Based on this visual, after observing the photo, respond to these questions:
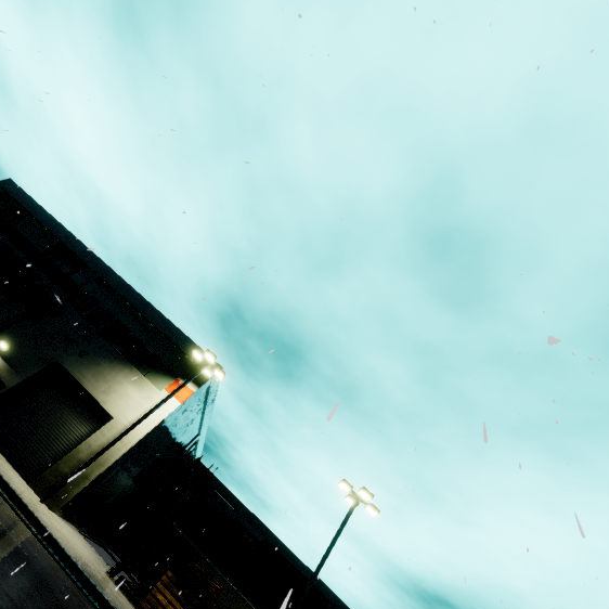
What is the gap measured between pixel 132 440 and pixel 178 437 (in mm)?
7634

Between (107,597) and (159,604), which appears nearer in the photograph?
(107,597)

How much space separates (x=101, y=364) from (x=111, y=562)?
1434 centimetres

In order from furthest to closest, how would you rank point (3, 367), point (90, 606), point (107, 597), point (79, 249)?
1. point (79, 249)
2. point (3, 367)
3. point (107, 597)
4. point (90, 606)

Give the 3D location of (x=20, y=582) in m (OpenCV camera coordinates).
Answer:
(-5.25, 5.13, 5.96)

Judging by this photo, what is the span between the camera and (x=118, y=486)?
69.0 ft

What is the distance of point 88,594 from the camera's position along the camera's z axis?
950 centimetres

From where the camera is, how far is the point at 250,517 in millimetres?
36287

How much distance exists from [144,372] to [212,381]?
4.22m

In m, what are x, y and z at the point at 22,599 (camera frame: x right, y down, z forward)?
(-4.76, 4.98, 5.43)

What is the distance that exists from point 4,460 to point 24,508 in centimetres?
643

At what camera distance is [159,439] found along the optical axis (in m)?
21.8

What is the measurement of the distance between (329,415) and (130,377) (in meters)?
21.5

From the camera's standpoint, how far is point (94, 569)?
12.4 metres

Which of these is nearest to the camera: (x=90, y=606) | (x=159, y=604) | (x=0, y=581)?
(x=0, y=581)

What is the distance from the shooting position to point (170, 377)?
21.2 meters

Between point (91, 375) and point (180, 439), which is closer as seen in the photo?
point (91, 375)

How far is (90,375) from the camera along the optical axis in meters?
19.7

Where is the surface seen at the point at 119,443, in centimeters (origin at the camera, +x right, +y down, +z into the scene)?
(-989, 748, 1776)

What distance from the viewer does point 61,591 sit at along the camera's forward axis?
777cm

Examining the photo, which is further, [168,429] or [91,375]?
[168,429]

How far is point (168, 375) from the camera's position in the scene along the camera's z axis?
21265 millimetres

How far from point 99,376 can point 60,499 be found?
6.52 meters
